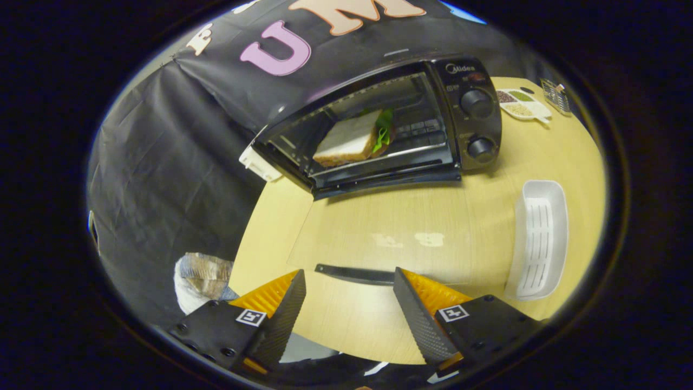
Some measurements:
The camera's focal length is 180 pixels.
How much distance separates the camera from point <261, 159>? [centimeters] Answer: about 47.5cm
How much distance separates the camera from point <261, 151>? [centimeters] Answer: about 24.1cm
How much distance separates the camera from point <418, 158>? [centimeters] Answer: about 22.7cm
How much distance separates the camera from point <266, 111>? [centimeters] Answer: about 64.8cm
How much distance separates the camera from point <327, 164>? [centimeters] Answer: about 25.8cm
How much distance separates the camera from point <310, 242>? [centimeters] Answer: about 33.5cm
